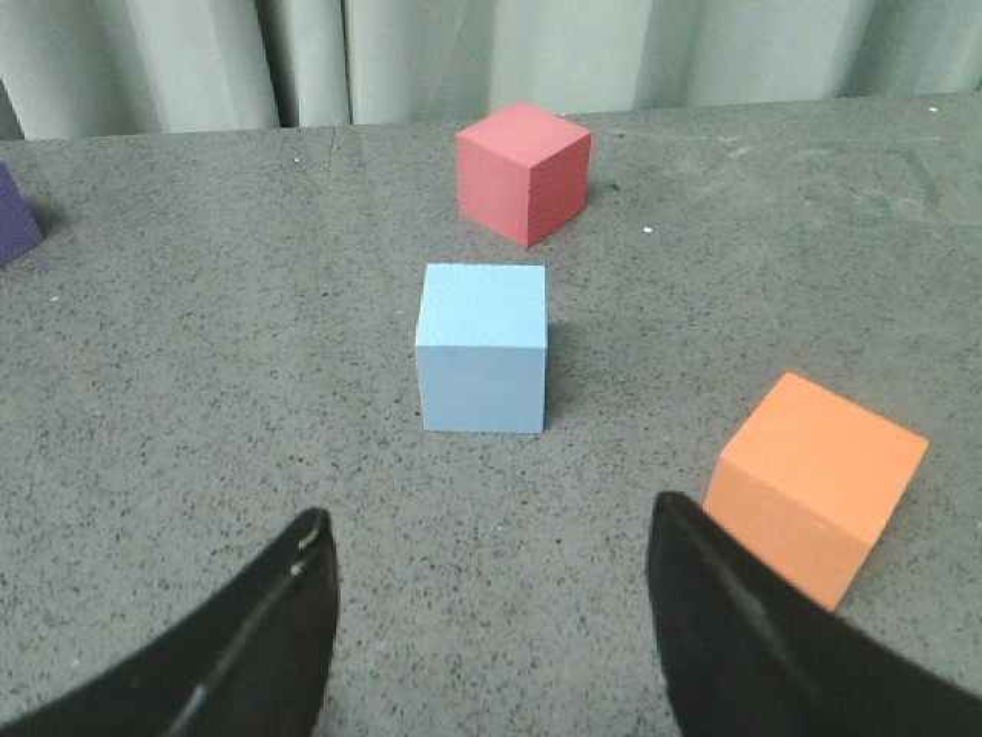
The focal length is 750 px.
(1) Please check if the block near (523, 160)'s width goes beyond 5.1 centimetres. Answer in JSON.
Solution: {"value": true}
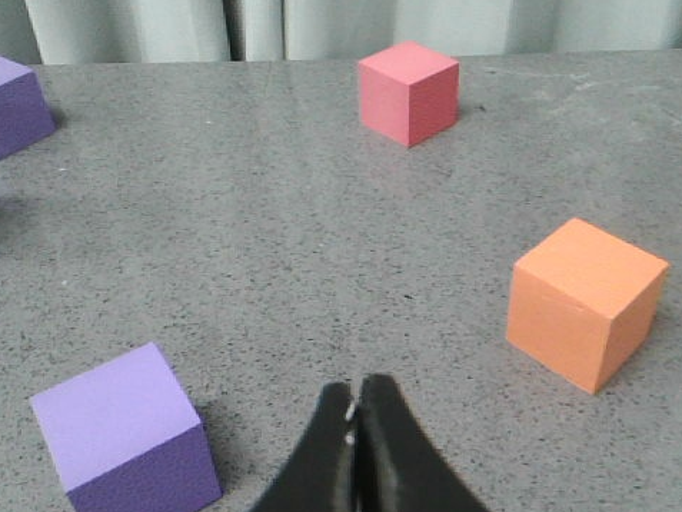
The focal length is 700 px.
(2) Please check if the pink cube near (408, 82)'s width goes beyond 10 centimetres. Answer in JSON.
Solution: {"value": false}
